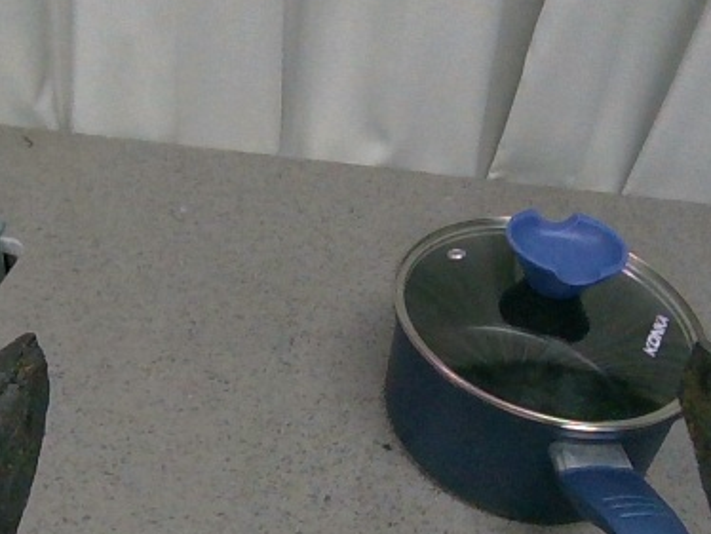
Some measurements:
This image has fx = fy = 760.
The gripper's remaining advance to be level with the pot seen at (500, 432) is 18.7 cm.
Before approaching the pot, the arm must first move 9.2 cm right and 20.2 cm down.
